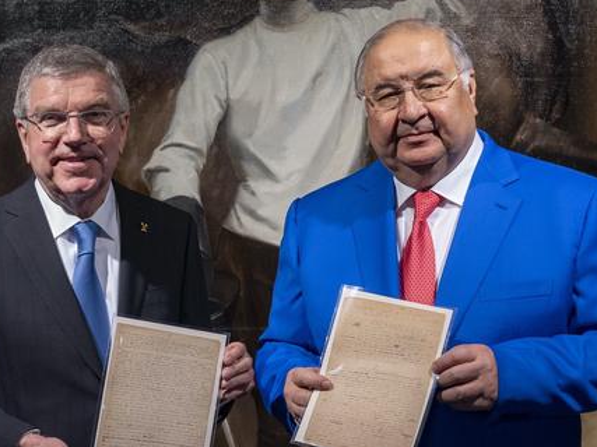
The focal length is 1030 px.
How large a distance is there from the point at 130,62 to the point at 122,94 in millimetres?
1330

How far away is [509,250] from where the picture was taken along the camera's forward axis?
2.46 meters

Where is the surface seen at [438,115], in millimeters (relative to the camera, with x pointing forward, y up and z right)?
(2480, 259, 334)

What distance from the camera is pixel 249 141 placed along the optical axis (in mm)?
4112

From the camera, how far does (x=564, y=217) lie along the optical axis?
8.05ft

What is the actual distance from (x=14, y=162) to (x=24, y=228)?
1.37m

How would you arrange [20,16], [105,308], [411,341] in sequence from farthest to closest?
[20,16] > [105,308] > [411,341]

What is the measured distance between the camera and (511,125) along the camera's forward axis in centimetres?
416

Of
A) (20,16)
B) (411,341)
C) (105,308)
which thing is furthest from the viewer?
(20,16)

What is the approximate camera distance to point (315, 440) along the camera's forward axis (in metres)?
2.37

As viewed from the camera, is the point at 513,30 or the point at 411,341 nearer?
the point at 411,341

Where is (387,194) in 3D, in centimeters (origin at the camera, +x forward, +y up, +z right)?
(261, 7, 23)

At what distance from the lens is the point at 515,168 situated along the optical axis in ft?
8.46

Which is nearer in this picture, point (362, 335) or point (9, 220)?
point (362, 335)

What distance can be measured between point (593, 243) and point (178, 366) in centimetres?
105

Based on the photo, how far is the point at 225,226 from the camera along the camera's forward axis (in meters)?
4.14

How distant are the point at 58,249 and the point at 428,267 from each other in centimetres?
101

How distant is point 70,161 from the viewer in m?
2.69

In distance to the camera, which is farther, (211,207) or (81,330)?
(211,207)

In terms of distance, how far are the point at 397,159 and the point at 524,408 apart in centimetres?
66

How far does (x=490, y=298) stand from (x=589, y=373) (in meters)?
0.28

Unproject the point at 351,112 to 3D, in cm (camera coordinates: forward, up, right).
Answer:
(410, 44, 21)

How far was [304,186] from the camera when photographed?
410cm
